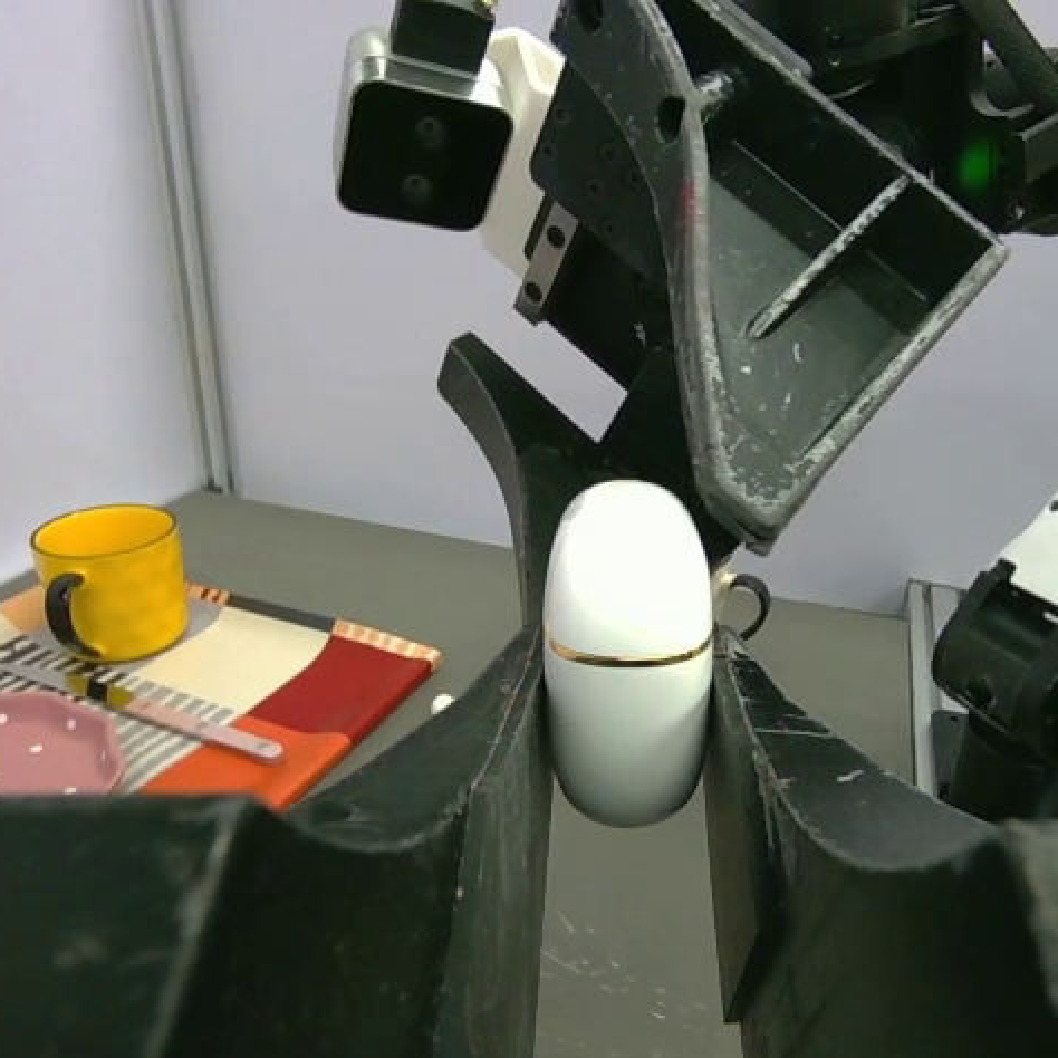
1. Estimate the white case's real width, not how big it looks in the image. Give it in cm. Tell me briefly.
Close to 2.2 cm.
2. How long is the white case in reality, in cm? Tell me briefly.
I'd guess 4.7 cm.
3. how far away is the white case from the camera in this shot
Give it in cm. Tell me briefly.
About 10.6 cm.
